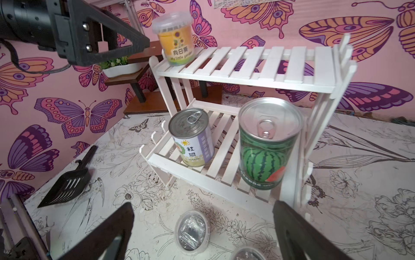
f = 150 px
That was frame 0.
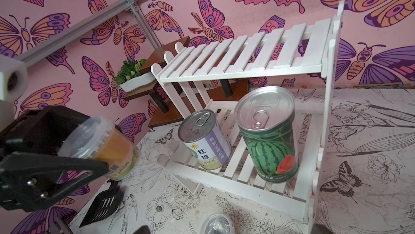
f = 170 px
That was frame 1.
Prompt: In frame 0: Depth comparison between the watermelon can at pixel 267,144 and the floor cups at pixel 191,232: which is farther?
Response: The floor cups

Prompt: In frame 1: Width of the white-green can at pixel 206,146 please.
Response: Approx. 0.064 m

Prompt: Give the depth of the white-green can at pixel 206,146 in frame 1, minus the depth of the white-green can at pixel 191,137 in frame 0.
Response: 0.045 m

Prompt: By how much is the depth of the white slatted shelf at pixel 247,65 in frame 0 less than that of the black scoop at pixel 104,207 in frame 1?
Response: 0.328 m

